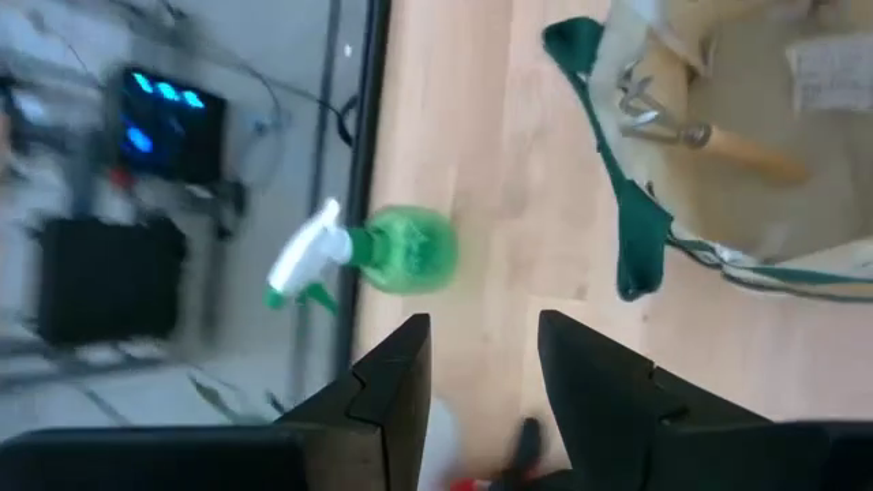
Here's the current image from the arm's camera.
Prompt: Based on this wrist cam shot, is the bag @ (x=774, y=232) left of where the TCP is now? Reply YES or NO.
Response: NO

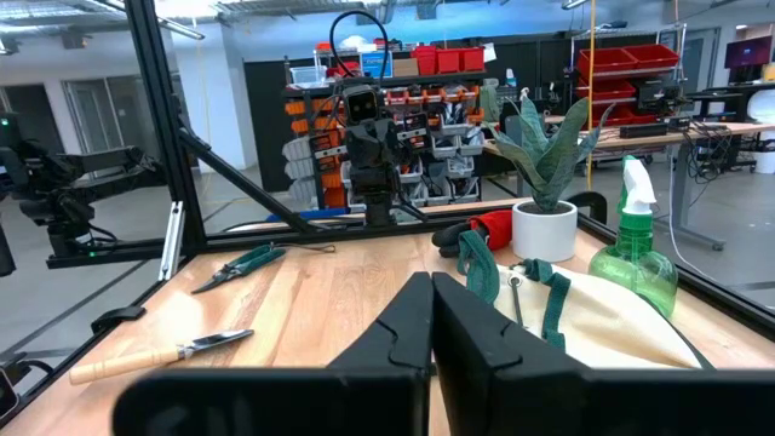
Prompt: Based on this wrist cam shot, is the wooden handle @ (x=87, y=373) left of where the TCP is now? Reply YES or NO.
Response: YES

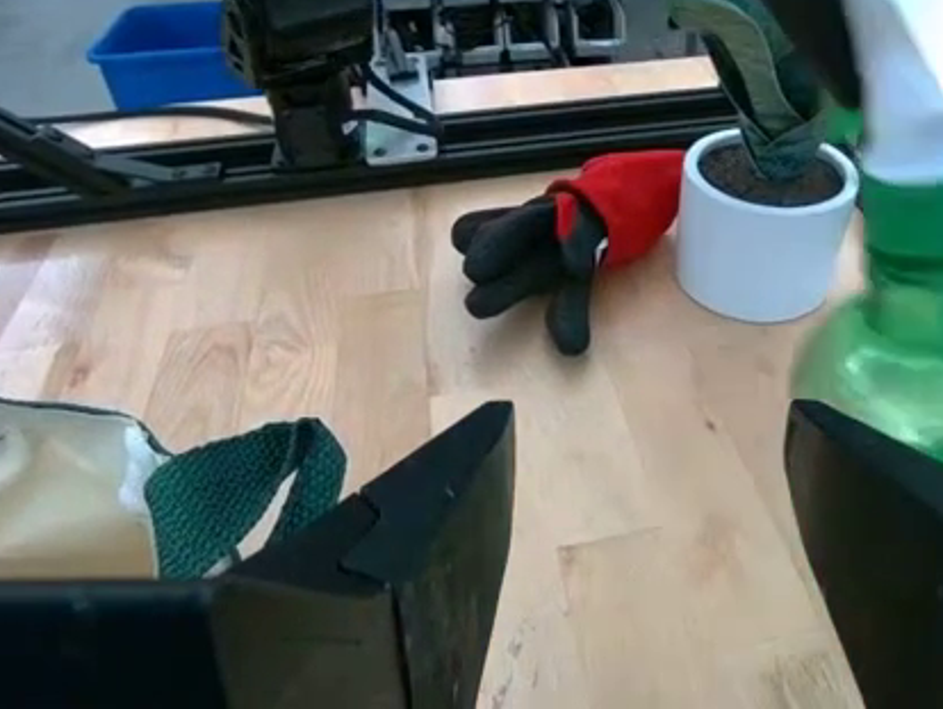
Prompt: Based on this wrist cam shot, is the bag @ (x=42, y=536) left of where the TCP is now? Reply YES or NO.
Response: YES

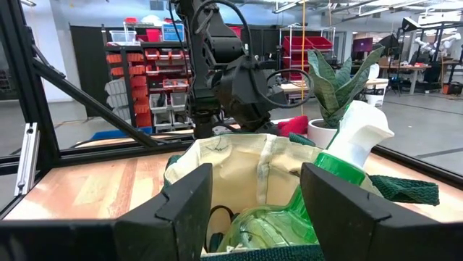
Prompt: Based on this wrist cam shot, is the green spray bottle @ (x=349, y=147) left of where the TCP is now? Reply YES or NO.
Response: NO

